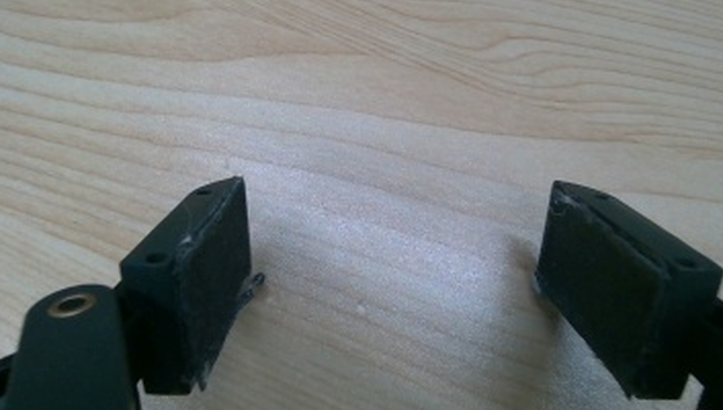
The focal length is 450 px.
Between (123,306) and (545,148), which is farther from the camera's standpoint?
(545,148)

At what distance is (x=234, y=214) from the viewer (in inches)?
3.33

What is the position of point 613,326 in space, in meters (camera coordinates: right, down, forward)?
(0.041, 0.020, 0.073)

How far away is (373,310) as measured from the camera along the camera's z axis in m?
0.104

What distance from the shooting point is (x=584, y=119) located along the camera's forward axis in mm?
129

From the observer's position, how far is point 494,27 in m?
0.145

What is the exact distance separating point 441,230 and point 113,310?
75mm

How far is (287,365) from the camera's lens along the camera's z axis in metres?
0.098

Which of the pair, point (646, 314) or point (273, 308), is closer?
point (646, 314)

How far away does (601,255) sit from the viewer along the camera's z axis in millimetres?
75

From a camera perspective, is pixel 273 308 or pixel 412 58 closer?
pixel 273 308

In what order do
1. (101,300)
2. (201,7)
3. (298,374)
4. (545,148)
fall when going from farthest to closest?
(201,7) → (545,148) → (298,374) → (101,300)

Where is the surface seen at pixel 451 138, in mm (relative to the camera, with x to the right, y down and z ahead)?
(25, -19, 125)

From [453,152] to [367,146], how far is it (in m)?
0.024

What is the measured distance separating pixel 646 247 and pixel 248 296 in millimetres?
79

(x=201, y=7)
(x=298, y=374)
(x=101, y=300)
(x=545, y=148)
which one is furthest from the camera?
(x=201, y=7)

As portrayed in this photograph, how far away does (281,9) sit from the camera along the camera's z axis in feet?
0.483

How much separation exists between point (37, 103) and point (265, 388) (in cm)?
10.6

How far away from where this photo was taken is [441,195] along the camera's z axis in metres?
0.117

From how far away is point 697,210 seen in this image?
117 mm

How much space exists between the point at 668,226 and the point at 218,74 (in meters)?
0.132

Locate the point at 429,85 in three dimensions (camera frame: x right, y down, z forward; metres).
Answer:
(0.020, -0.036, 0.134)

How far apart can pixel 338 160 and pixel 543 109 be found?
0.063 meters
